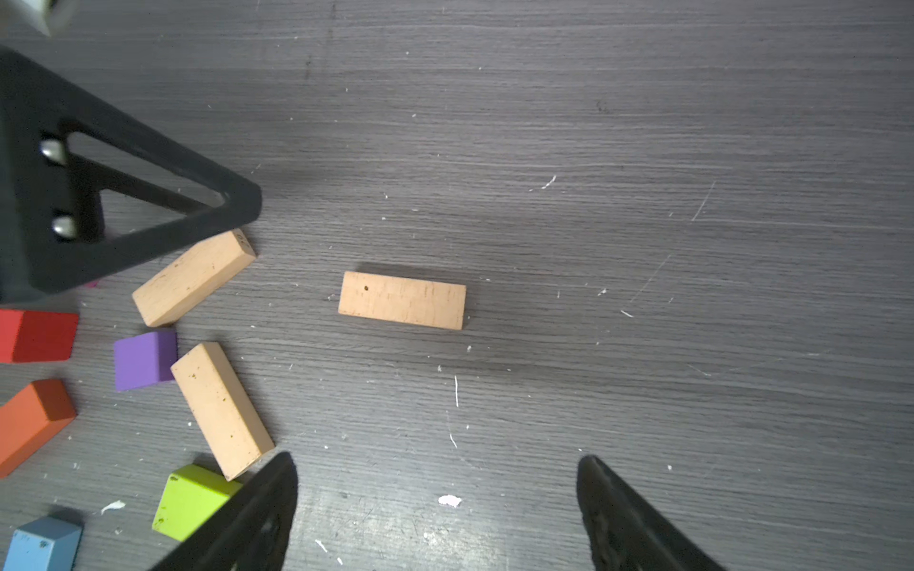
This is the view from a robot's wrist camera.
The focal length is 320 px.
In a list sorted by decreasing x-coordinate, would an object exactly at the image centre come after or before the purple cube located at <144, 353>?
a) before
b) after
a) before
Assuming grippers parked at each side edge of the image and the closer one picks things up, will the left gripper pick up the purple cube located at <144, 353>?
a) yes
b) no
a) yes
